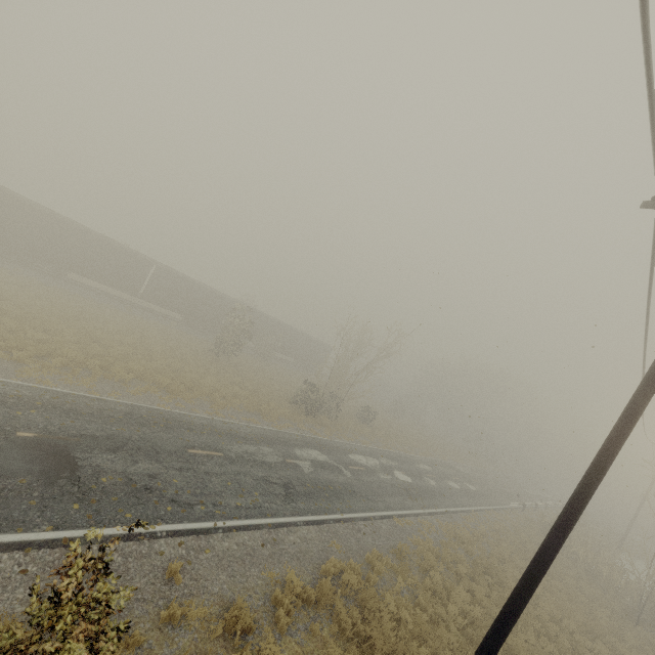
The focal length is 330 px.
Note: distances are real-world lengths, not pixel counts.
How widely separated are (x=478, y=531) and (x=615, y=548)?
2459cm

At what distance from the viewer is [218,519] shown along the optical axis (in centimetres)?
994

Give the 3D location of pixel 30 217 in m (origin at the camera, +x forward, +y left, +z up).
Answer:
(24.78, 22.50, 8.32)

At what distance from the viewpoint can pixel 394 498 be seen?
1828 centimetres

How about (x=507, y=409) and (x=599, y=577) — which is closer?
(x=599, y=577)

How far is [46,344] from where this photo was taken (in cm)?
1488

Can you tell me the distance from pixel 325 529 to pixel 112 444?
8170 mm

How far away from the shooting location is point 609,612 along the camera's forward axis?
17.2 metres

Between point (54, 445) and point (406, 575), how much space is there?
12.4 metres

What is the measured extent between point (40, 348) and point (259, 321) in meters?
25.7

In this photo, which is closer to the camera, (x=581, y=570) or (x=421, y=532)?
(x=421, y=532)

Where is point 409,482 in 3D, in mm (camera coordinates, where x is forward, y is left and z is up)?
(22281, -5605, -10549)

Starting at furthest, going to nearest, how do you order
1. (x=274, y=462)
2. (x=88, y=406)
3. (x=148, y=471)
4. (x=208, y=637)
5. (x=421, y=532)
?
(x=421, y=532) > (x=274, y=462) > (x=88, y=406) > (x=148, y=471) > (x=208, y=637)

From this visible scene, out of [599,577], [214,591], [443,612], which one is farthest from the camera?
[599,577]

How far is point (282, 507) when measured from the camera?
40.0ft

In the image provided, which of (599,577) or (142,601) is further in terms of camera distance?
(599,577)

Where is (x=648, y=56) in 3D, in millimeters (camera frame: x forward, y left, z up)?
(4129, -4045, 3413)
